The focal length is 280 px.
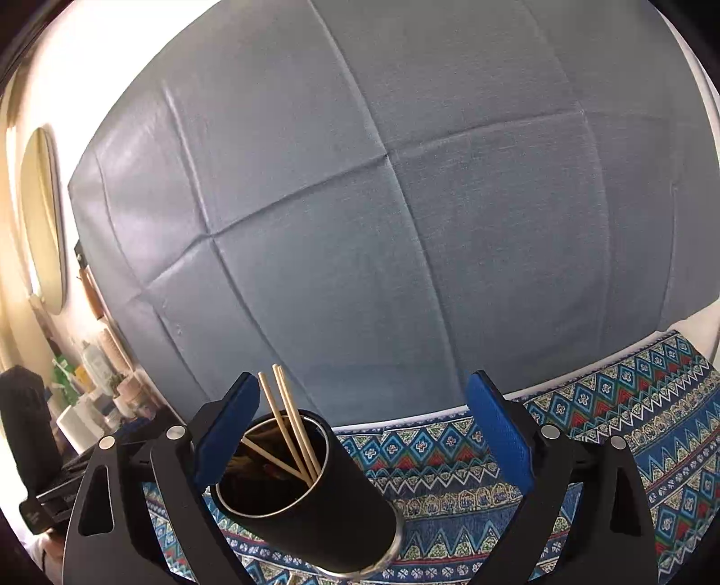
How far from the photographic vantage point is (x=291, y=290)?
0.976 ft

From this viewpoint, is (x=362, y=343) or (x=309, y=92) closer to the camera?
(x=309, y=92)

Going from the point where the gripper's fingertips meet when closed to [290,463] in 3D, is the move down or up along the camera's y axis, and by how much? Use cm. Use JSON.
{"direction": "down", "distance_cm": 11.6}

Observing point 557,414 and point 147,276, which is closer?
point 557,414

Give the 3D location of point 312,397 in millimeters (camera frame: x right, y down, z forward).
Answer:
(-65, 138, 368)

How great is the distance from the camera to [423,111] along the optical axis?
199 millimetres

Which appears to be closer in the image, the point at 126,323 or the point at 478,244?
the point at 478,244

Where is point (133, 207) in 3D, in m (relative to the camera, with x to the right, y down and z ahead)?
(-0.331, -0.134, 0.290)

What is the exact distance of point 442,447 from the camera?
0.984ft

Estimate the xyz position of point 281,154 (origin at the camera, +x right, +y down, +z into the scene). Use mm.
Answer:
(-76, -140, 236)

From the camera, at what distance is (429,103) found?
194 millimetres

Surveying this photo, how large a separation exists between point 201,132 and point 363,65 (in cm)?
19.0

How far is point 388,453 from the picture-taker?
319 millimetres

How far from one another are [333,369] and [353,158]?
24.3 cm

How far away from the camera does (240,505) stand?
0.160m

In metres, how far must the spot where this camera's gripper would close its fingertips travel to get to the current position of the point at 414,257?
0.159

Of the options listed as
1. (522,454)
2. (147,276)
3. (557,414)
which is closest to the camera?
(522,454)

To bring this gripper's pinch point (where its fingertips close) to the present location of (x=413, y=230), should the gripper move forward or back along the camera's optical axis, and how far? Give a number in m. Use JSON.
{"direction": "forward", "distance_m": 0.119}

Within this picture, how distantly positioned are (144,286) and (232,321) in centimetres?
18.5

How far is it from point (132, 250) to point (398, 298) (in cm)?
40.3

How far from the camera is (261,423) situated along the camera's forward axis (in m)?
0.213

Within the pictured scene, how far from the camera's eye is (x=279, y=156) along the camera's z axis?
23.7cm

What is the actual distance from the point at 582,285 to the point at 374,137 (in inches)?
10.54

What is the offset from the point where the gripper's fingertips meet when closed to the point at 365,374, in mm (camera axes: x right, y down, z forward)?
(7, 56, 203)

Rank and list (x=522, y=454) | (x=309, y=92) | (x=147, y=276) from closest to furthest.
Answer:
(x=522, y=454) < (x=309, y=92) < (x=147, y=276)

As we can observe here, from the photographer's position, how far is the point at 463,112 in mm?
192

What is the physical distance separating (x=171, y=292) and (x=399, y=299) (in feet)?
1.040
